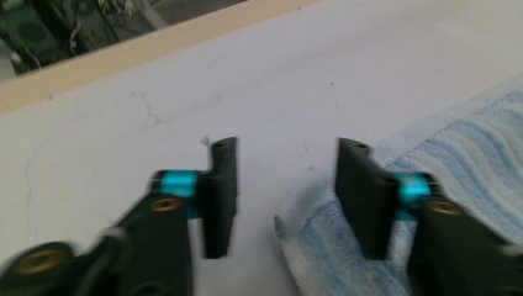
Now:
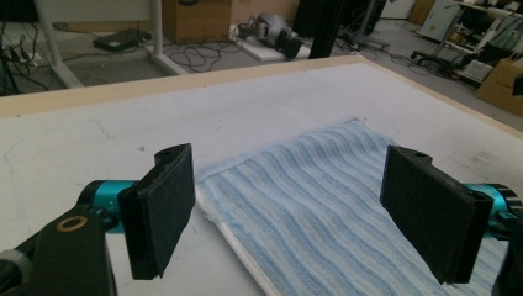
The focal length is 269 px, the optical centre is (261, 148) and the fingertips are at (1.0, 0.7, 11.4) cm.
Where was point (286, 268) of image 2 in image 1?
out of view
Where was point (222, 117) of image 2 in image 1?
[335, 63]
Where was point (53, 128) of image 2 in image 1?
[87, 114]
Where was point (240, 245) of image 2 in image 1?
out of view
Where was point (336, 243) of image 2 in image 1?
out of view
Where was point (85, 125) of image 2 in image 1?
[127, 103]
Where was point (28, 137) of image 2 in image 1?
[57, 132]
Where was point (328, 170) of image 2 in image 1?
out of view
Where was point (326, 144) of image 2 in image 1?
out of view
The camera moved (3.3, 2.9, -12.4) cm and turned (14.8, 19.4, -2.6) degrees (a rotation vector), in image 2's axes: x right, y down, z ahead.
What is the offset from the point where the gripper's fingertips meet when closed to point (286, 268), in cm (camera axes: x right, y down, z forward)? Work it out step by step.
Same point in image 1: out of view, so can't triangulate
Estimated depth ≈ 18.4 cm
Right of the camera = (x − centre x) × depth / focal length = (286 − 261) × 18.4 / 269 = 1.7 cm
Down from the camera = (y − centre y) × depth / focal length = (268 − 148) × 18.4 / 269 = 8.2 cm
From the fingertips = (right, down, depth) − fingertips = (1.7, 8.2, 18.4) − (1.0, 0.7, 11.4) = (0.7, 7.5, 7.0) cm
Between the fingers? no
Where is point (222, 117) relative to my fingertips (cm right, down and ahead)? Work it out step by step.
Same point in image 1: (335, 63)
Lens distortion: small
With the camera's turn undone = (335, 63) rotated by (-14.8, -19.4, 2.6) degrees = (242, 138)
Parallax in y = 138 − 117 = 21 px
Pixels from centre = 138 − 148 = -10 px
Depth = (focal length × move down − pixels from centre × move ahead) / parallax = (269 × 2.9 − (-10) × (-12.4)) / 21 = (780.1 − 124) / 21 = 656.1 / 21 = 31.2 cm
Right of the camera = (x − centre x) × depth / focal length = (222 − 261) × 31.2 / 269 = -4.5 cm
Down from the camera = (y − centre y) × depth / focal length = (117 − 148) × 31.2 / 269 = -3.6 cm
From the fingertips = (right, down, depth) − fingertips = (-4.5, -3.6, 31.2) − (1.0, 0.7, 11.4) = (-5.5, -4.3, 19.8) cm
Between the fingers? no
